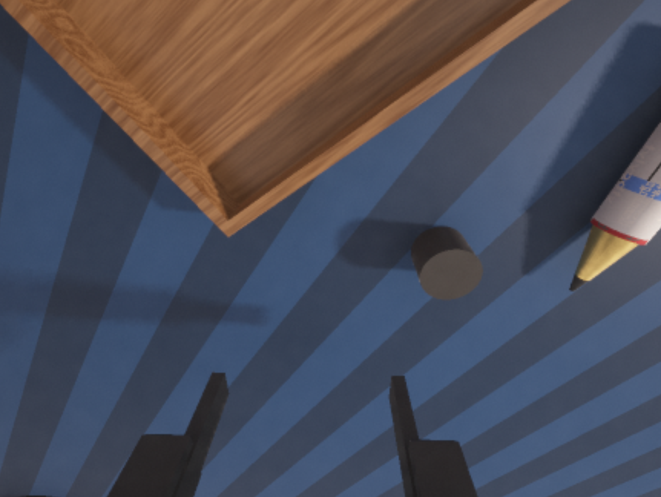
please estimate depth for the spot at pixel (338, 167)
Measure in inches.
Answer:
The depth is 4.7 inches.
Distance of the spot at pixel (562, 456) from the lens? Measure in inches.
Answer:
About 8.4 inches from the camera.
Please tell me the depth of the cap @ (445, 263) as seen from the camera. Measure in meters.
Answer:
That's 0.117 meters.
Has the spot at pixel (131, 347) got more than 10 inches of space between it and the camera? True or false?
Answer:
False
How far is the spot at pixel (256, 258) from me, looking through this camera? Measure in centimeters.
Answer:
I'd estimate 14.2 centimeters.
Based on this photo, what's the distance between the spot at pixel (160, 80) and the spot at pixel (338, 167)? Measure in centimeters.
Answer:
They're about 6.6 centimeters apart.
